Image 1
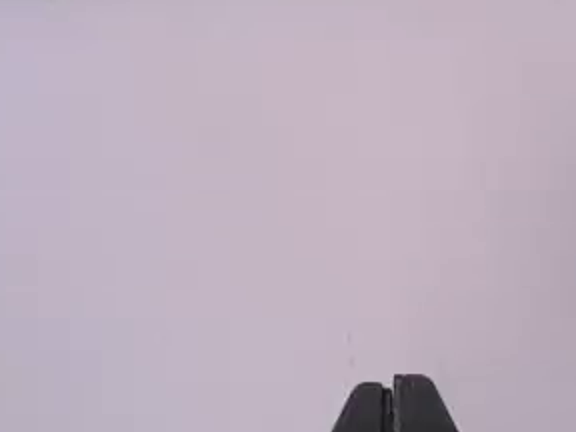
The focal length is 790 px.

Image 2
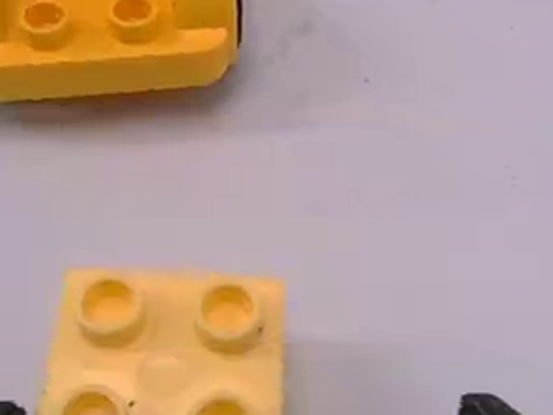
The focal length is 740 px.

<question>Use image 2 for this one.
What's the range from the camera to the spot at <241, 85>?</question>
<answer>15.7 cm from the camera.</answer>
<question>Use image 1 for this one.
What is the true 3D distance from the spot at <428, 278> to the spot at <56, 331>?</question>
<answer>About 14.9 cm.</answer>
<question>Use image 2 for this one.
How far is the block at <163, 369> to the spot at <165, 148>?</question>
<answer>Close to 6.2 cm.</answer>
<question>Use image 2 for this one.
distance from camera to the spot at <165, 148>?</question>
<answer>Approximately 14.6 cm.</answer>
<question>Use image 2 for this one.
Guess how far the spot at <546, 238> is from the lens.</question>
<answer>14.1 cm, roughly.</answer>
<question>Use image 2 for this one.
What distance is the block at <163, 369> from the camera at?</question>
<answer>About 9.3 cm.</answer>
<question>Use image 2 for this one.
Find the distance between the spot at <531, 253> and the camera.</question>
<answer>The depth is 13.9 cm.</answer>
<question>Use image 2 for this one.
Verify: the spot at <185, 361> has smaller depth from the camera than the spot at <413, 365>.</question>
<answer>yes</answer>
